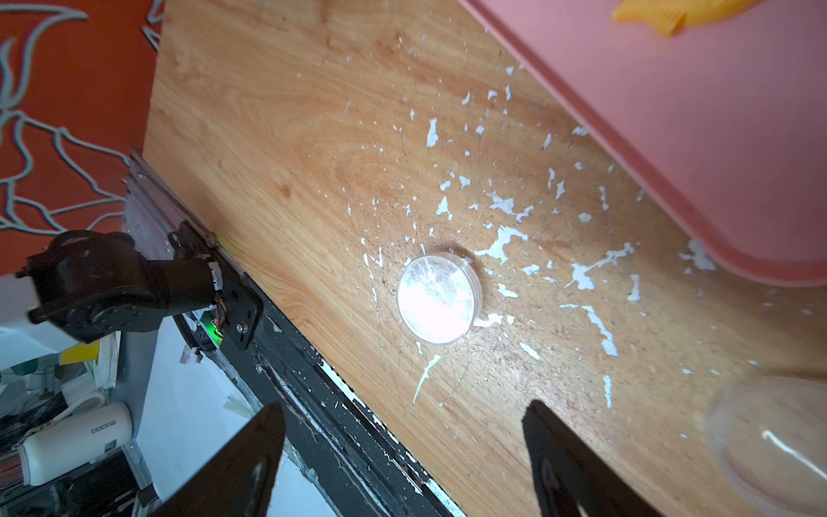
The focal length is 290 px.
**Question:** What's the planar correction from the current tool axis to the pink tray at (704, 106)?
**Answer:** 15.3 centimeters right, 8.4 centimeters up

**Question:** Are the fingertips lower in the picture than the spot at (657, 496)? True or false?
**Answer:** False

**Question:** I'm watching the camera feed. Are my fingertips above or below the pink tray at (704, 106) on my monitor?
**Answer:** Below

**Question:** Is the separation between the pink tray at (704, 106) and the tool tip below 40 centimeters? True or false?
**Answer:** True

